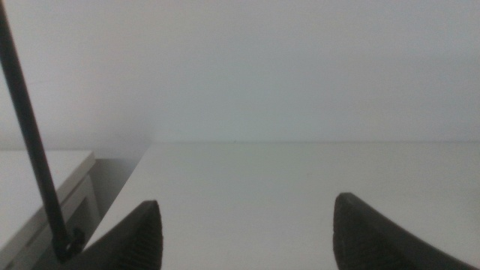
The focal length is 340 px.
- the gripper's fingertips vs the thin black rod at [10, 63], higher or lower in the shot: Lower.
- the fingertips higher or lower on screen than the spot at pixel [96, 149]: Lower.
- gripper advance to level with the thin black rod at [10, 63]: 28.4 centimeters.
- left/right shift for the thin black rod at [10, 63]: Left: 25.9 centimeters.
